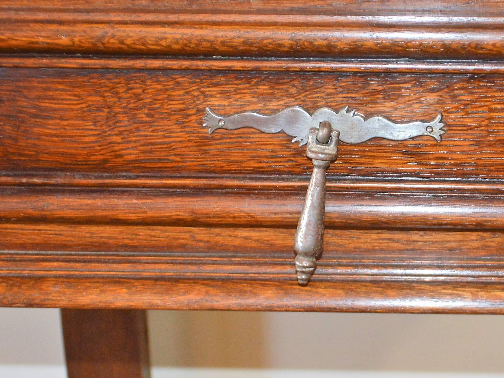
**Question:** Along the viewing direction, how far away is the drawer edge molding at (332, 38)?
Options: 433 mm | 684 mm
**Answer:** 433 mm

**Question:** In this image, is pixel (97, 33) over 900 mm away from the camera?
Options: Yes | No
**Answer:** No

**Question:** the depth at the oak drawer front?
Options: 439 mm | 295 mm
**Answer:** 439 mm

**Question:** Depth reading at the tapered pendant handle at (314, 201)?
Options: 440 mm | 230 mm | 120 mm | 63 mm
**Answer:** 440 mm

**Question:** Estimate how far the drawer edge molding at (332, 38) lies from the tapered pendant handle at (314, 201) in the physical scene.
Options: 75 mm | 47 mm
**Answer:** 75 mm

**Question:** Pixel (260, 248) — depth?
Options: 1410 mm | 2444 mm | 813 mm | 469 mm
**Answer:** 469 mm

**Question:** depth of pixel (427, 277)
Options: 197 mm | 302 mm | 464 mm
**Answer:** 464 mm

